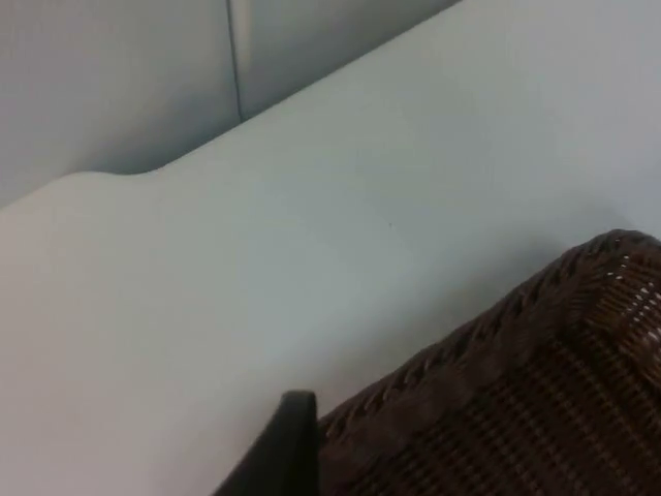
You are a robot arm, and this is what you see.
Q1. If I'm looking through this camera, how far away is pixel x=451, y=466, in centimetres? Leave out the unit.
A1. 36.3

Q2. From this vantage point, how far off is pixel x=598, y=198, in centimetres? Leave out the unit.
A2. 45.2

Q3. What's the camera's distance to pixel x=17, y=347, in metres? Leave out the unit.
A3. 0.378

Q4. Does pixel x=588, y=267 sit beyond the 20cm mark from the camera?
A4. Yes

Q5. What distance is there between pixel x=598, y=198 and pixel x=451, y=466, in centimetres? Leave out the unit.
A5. 21.9

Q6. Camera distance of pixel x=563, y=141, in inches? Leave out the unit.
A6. 18.4

